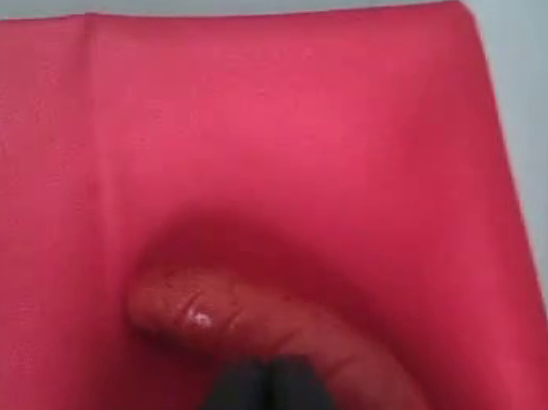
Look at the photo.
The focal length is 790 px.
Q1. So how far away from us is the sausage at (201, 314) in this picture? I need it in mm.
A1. The sausage at (201, 314) sits 222 mm from the camera.

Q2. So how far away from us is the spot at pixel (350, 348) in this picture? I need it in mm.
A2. The spot at pixel (350, 348) sits 225 mm from the camera.

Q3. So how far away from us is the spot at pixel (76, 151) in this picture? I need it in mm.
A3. The spot at pixel (76, 151) sits 256 mm from the camera.

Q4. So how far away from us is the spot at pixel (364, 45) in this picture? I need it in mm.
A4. The spot at pixel (364, 45) sits 277 mm from the camera.

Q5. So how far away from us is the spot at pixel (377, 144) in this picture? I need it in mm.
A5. The spot at pixel (377, 144) sits 268 mm from the camera.

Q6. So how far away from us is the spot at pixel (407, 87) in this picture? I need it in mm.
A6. The spot at pixel (407, 87) sits 275 mm from the camera.

